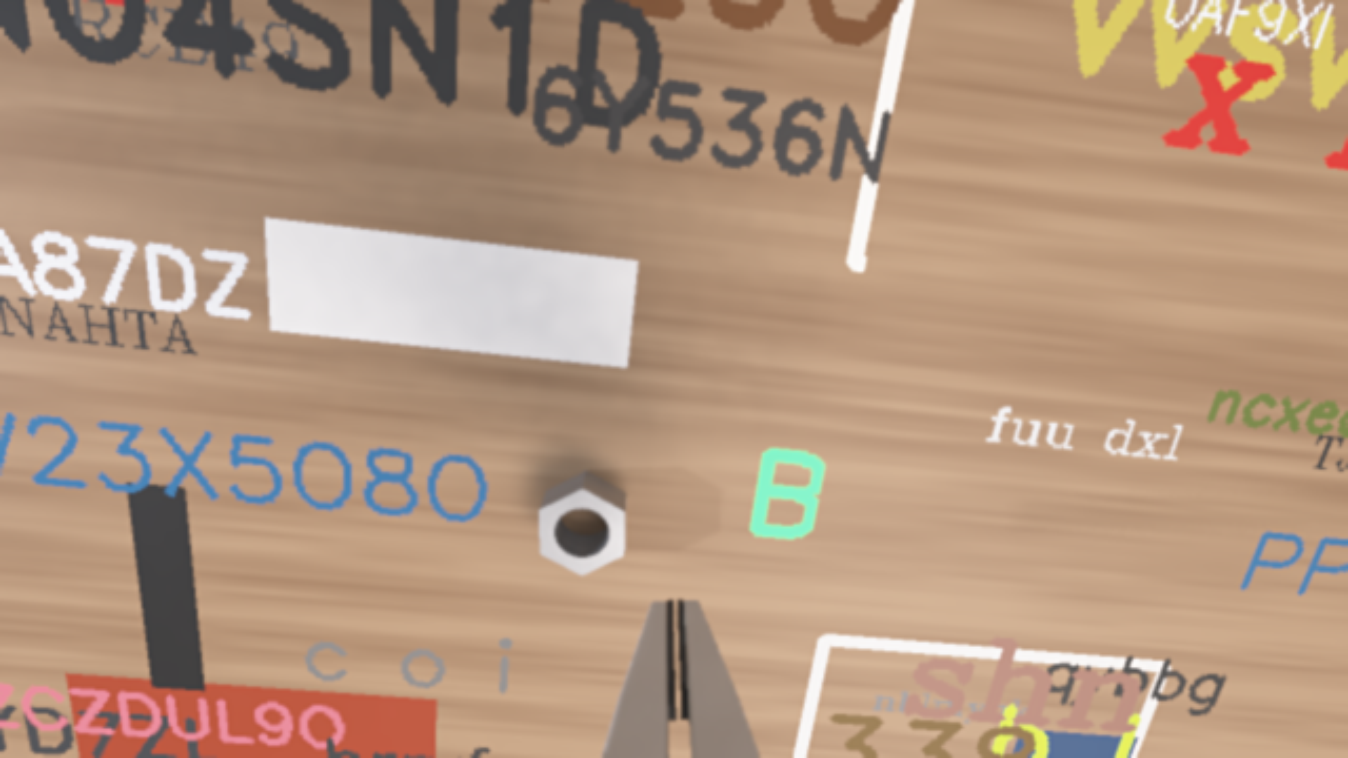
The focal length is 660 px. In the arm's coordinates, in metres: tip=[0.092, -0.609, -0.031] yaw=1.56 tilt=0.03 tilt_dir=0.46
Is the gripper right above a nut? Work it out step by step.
Nut: pixel (576, 544)
Where the gripper would land: (670, 522)
Offset right in the image ≈ -0.023 m
Offset up in the image ≈ -0.002 m
Image right, in the arm's axes = (cos(yaw), sin(yaw)) = (cos(1.56), sin(1.56)) = (0.011, 1.000)
Image up, in the arm's axes = (-sin(yaw), cos(yaw)) = (-1.000, 0.011)
Move = offset right × image right + offset up × image up = -0.023 × (0.011, 1.000) + (-0.002) × (-1.000, 0.011) = (0.002, -0.023) m
Target = tip + move = (0.092, -0.609) + (0.002, -0.023) = (0.094, -0.632) m
Distance to move = √(0.002² + (-0.023)²) = 0.023 m
Lined up (within 0.02 m)? 0.023 ≥ 0.02, so no
